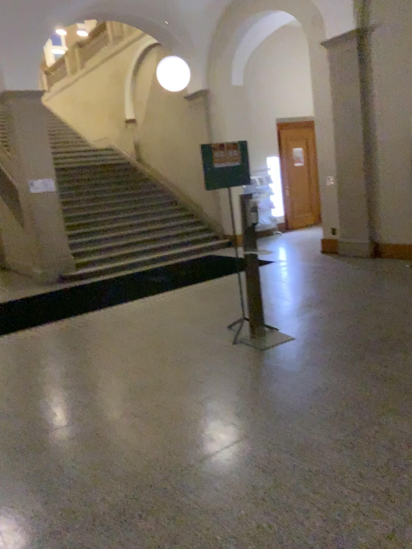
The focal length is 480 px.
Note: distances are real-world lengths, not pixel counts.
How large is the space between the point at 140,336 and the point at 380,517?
3142 mm

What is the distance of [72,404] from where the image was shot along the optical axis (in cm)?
351

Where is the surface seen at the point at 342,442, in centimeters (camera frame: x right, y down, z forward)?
(74, 92, 265)

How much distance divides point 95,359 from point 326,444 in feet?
7.88

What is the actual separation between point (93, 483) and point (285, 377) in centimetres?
160

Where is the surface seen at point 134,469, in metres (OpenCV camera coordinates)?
(-0.39, 1.06, 2.63)

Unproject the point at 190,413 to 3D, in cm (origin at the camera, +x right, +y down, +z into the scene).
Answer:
(-10, 91, 318)

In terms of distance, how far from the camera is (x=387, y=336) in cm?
408

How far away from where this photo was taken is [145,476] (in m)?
2.56

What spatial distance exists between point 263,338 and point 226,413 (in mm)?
1336

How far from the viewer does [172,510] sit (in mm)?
2280

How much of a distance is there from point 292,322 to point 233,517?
8.78ft

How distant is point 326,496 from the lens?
2256 millimetres

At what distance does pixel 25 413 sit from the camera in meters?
3.45

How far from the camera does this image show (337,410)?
9.81ft

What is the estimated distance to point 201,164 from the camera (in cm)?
441

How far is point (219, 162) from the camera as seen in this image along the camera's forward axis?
14.5 feet

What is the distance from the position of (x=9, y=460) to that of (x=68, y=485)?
0.53m
